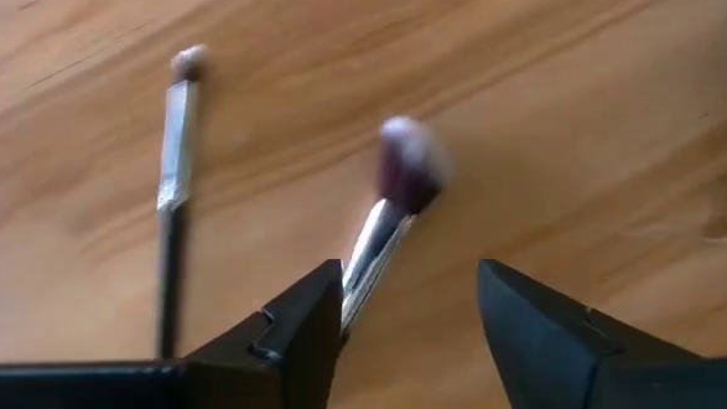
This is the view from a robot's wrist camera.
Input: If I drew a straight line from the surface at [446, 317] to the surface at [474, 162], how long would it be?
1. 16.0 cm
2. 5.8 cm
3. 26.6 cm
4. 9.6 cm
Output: 2
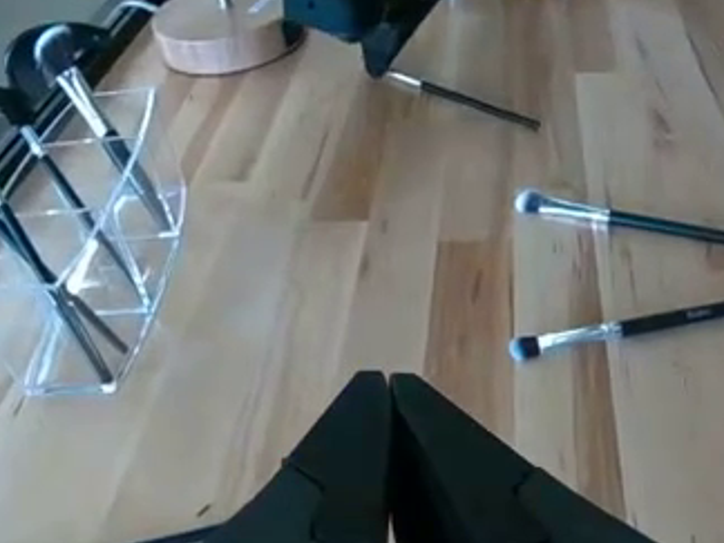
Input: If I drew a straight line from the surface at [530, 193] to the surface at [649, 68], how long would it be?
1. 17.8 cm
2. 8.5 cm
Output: 1
